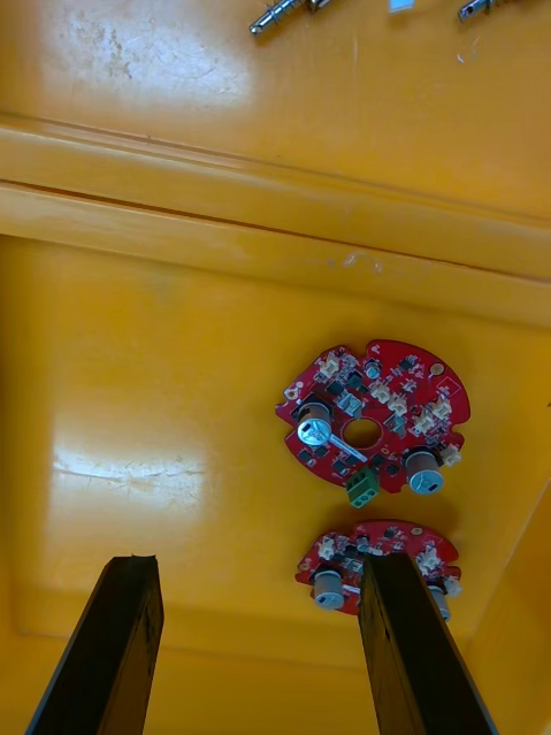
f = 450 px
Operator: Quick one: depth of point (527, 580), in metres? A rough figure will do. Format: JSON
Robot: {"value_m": 0.27}
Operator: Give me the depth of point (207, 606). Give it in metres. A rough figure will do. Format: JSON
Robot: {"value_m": 0.29}
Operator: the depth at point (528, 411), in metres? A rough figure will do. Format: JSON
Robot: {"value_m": 0.24}
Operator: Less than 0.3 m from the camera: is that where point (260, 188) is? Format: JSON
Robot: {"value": true}
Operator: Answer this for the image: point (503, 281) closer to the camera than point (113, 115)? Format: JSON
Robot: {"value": true}
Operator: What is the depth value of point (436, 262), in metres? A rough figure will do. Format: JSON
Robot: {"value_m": 0.14}
